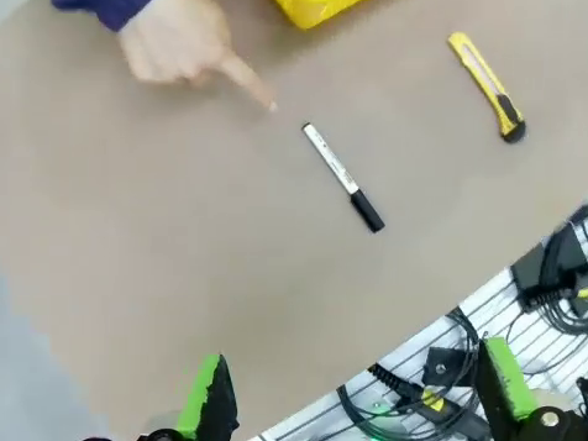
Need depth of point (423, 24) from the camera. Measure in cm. 46.6 centimeters
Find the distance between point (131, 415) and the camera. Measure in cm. 47.9 centimeters
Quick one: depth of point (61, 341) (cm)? 46.7 centimeters
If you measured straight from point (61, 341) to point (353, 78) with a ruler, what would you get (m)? 0.450 meters
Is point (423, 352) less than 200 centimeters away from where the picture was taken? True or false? true
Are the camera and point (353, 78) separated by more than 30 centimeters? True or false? true
